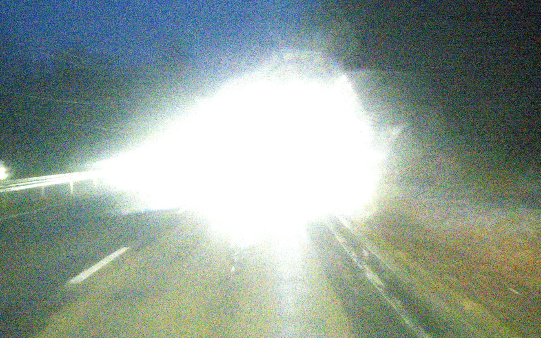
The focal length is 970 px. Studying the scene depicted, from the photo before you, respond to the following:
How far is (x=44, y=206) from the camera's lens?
24606 millimetres

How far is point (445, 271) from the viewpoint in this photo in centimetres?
1169

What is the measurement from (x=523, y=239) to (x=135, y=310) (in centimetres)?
541

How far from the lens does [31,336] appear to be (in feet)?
26.3

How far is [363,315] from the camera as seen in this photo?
30.0 ft

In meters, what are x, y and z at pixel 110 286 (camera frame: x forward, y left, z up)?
(11.12, 1.83, -1.38)

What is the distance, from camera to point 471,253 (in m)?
12.9

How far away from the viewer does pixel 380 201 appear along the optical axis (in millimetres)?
26171

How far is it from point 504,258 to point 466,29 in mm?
24250

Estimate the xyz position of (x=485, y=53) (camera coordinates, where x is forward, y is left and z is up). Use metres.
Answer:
(29.30, -6.60, 3.38)

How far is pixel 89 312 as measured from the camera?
9183mm

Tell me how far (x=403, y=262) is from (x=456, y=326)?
13.3 ft

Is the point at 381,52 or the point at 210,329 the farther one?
the point at 381,52

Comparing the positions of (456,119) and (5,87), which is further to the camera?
(5,87)

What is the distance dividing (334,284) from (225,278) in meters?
1.43

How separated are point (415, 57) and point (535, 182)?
1924cm

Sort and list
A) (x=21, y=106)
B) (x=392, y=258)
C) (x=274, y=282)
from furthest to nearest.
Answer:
(x=21, y=106) → (x=392, y=258) → (x=274, y=282)

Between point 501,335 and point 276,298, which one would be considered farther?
point 276,298

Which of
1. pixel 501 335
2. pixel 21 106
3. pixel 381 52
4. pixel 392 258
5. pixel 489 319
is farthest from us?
pixel 21 106

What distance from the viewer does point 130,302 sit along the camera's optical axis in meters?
9.87

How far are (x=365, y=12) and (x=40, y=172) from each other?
15951 mm

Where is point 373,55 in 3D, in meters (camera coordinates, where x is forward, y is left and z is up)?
(46.56, -5.05, 5.27)

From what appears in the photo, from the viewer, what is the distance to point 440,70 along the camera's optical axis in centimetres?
4071
